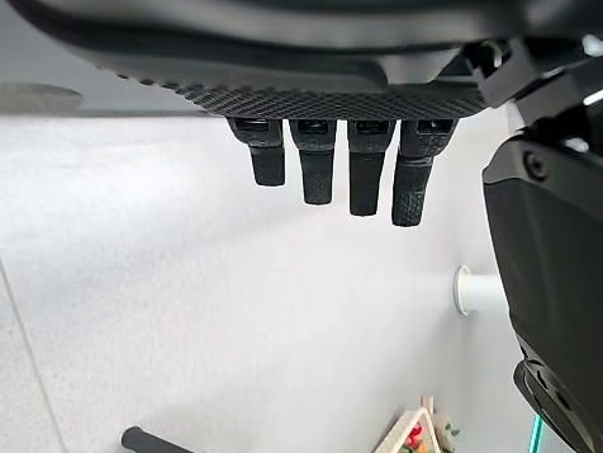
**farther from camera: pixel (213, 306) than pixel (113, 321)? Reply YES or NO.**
YES.

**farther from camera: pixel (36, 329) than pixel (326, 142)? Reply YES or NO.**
YES.

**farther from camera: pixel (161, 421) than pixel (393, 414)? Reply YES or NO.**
NO.

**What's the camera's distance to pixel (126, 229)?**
667 millimeters.

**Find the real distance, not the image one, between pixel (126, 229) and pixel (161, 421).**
331 millimeters.

